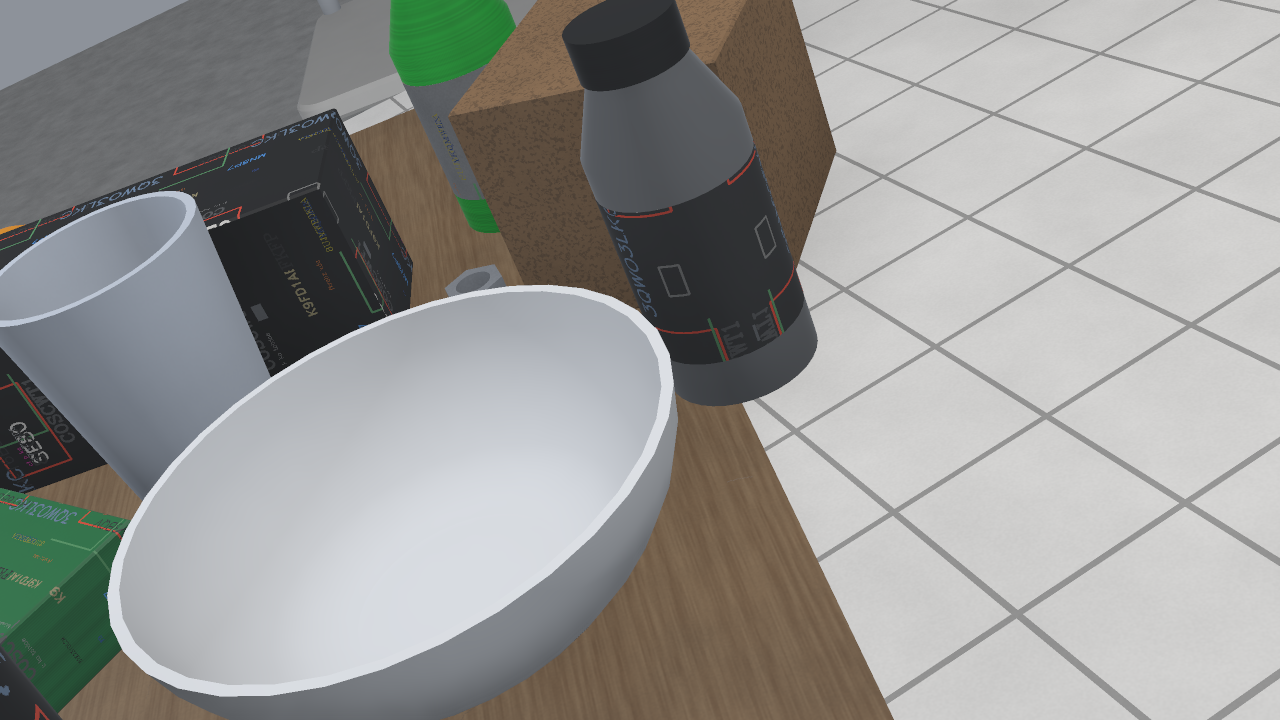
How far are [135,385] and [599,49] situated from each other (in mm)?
163

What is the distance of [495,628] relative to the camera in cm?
28.2

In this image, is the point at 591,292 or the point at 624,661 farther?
the point at 591,292

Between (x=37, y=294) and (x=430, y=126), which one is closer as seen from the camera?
(x=37, y=294)

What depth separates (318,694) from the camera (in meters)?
0.281

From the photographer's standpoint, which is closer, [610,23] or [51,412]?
[610,23]

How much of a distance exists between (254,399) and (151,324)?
0.035 meters

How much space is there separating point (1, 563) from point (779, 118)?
0.264m

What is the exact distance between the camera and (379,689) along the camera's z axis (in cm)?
28.2

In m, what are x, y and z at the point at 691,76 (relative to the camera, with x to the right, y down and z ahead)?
(0.013, -0.071, 0.355)

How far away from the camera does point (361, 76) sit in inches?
71.68

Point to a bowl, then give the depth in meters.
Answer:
[405,512], 0.394 meters

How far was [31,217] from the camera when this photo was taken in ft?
10.919

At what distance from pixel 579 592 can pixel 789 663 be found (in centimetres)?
5.1

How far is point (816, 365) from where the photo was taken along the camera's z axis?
397 mm

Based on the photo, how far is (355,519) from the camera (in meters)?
0.392

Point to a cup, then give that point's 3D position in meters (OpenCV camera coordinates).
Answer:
[132, 332], at (-0.139, -0.008, 0.386)

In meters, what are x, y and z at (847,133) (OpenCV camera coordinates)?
(0.075, -0.081, 0.507)

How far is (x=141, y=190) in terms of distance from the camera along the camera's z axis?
50.0 centimetres
